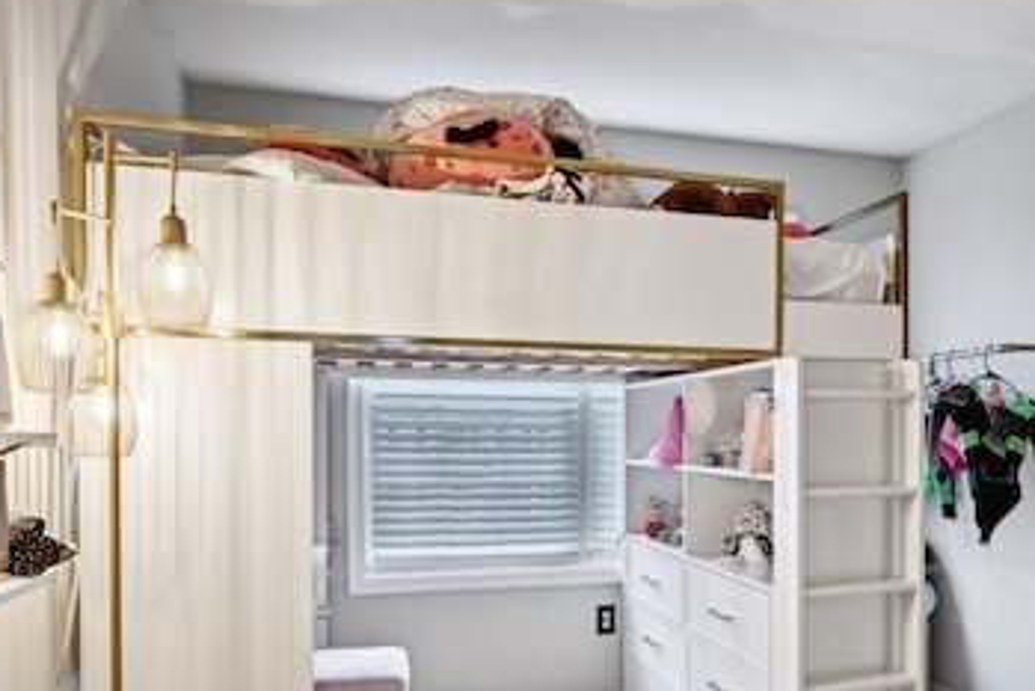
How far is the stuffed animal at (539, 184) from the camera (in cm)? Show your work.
Edges: (494, 183), (584, 189)
Real size ~ 23.5 cm
Size in pixels = sqrt((584 - 494)**2 + (189 - 183)**2) = 90 px
Focal length ~ 860 px
Distance from the camera = focal length * real size / size in pixels = 860 * 23.5 / 90 = 224.6 cm
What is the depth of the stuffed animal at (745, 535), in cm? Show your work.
Edges: (759, 500), (759, 579)
Real size ~ 28.0 cm
Size in pixels = 579 - 500 = 79 px
Distance from the camera = focal length * real size / size in pixels = 860 * 28.0 / 79 = 304.8 cm
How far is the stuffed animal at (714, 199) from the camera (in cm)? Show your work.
Edges: (654, 198), (776, 207)
Real size ~ 34.8 cm
Size in pixels = sqrt((776 - 654)**2 + (207 - 198)**2) = 122 px
Distance from the camera = focal length * real size / size in pixels = 860 * 34.8 / 122 = 245.3 cm
